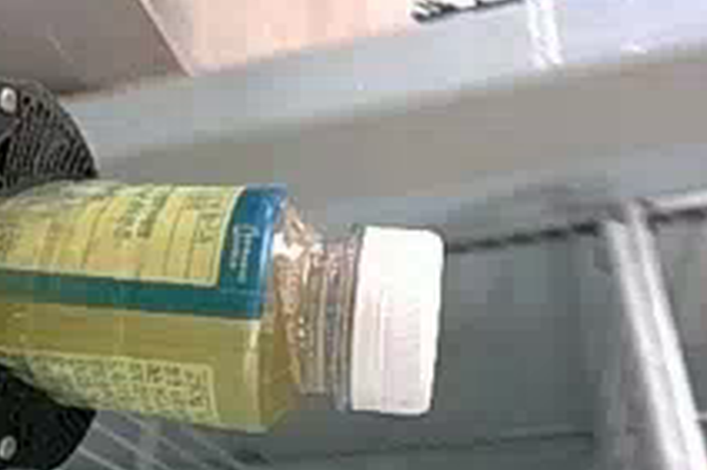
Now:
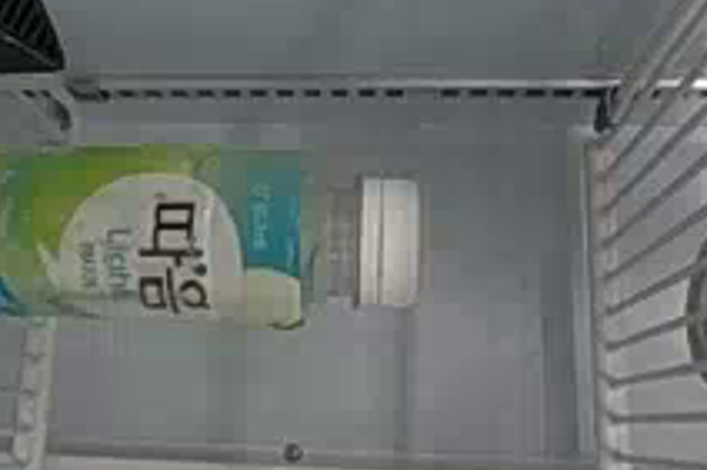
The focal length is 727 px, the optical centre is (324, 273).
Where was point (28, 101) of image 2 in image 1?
[211, 469]
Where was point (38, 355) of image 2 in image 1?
out of view
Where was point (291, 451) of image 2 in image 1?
out of view
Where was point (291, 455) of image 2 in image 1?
out of view
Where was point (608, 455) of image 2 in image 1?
out of view
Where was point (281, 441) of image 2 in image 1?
out of view
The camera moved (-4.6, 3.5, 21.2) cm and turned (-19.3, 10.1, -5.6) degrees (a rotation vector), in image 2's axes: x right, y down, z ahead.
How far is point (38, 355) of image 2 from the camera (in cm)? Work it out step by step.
Match in image 1: out of view, so can't triangulate
Estimated depth ≈ 36.5 cm
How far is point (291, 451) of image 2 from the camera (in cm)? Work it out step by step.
Match in image 1: out of view, so can't triangulate
Estimated depth ≈ 37.5 cm
